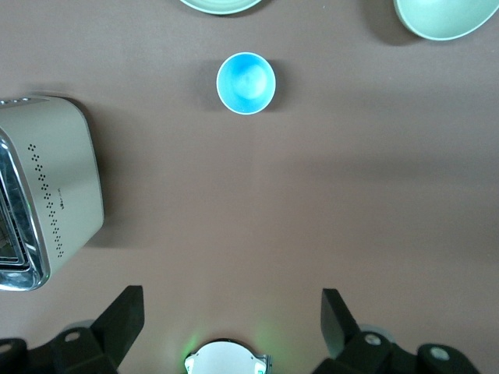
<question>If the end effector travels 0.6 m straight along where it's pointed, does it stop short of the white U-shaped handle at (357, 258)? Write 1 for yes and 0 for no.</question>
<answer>No white U-shaped handle in view, so I can't say.</answer>
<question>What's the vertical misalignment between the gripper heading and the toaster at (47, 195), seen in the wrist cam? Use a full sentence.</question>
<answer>In the end effector frame, the vertical misalignment between the approach axis and the toaster at (47, 195) is 0.035 m up.</answer>
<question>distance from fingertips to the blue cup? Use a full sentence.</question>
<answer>The distance separating the blue cup from the fingertips is 0.379 m.</answer>
